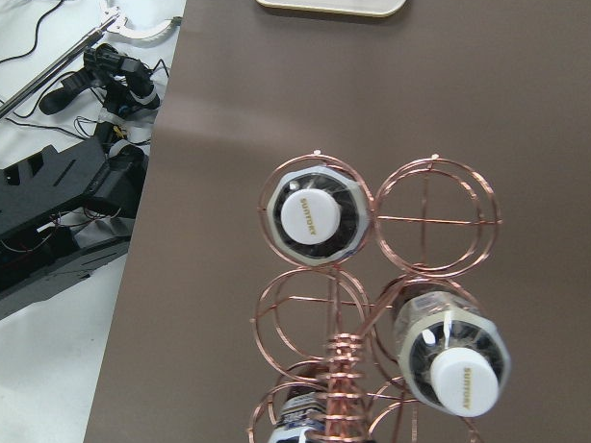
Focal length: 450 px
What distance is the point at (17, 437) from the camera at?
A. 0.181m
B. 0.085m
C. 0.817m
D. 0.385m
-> C
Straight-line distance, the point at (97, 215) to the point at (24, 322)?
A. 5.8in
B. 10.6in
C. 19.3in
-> B
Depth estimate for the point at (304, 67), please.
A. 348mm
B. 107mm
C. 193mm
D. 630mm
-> D
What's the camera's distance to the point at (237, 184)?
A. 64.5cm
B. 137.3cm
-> A
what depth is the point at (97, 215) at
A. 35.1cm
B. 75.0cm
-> B
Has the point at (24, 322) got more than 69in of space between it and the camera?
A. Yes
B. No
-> B
